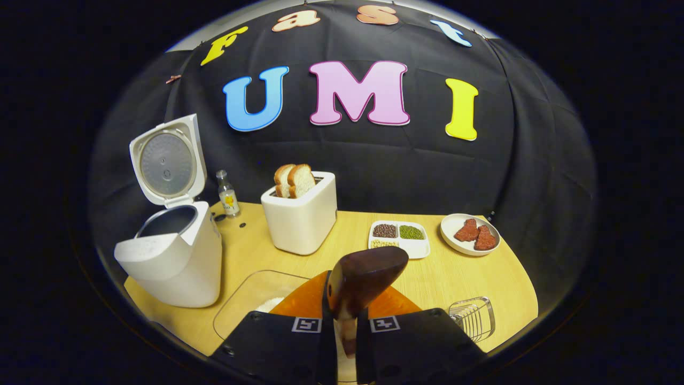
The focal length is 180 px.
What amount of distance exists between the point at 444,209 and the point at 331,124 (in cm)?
60.6

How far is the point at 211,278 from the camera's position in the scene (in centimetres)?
21.4

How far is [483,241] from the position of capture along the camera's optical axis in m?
0.325

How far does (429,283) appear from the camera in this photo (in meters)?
0.270

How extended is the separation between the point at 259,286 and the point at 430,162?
680 millimetres

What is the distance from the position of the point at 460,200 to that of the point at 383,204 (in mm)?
366

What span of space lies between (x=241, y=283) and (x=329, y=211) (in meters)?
0.306

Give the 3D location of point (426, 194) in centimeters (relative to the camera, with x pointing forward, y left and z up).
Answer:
(62.2, -33.1, 0.8)

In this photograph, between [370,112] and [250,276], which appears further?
[370,112]

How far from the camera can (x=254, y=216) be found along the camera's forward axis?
1.829ft

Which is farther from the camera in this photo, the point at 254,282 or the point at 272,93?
the point at 272,93

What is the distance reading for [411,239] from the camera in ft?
1.317

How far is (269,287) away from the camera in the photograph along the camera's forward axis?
276 mm

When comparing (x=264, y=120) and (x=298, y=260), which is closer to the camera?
(x=298, y=260)

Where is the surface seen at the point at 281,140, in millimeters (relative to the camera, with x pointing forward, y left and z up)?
(568, 224, 231)

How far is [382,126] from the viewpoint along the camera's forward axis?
20.88 inches

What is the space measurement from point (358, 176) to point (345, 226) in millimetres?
225

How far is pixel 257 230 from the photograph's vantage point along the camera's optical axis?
474 mm

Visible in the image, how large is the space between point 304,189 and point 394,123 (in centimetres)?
40.2

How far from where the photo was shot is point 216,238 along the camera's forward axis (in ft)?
1.055

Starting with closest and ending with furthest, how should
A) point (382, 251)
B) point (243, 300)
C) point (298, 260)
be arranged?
point (382, 251) < point (243, 300) < point (298, 260)

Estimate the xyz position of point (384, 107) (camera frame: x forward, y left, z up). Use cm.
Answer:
(50.1, -14.3, 34.5)

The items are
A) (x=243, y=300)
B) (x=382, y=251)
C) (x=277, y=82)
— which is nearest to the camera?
(x=382, y=251)
